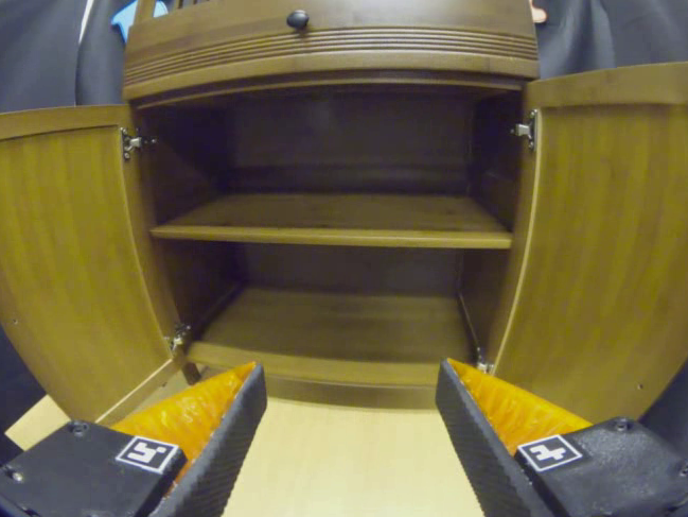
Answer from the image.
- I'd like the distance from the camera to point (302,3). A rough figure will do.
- Approximately 12in.
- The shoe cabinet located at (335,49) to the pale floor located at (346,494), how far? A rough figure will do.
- Approximately 27in.
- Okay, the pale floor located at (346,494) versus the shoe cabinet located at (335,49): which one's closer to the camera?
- The shoe cabinet.
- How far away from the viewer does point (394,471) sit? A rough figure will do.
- Approximately 17in.
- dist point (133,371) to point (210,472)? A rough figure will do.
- Approximately 20in.
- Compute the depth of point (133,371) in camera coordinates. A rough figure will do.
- Approximately 18in.
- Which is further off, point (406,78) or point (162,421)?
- Point (406,78).
